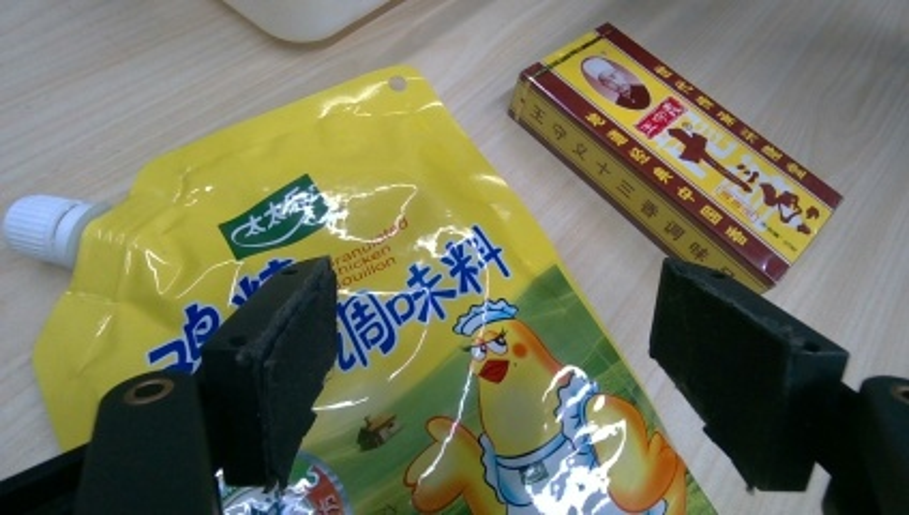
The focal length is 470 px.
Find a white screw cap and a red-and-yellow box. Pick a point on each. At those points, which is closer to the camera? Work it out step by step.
White screw cap: at (41, 228), depth ~ 13.3 cm
Red-and-yellow box: at (674, 155), depth ~ 17.4 cm
Comparison: 13.3 < 17.4
Closer to the camera: white screw cap
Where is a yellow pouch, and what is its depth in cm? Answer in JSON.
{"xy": [376, 322], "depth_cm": 13.4}
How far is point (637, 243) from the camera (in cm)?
18.2
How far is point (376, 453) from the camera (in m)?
0.12
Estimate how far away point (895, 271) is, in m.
0.19
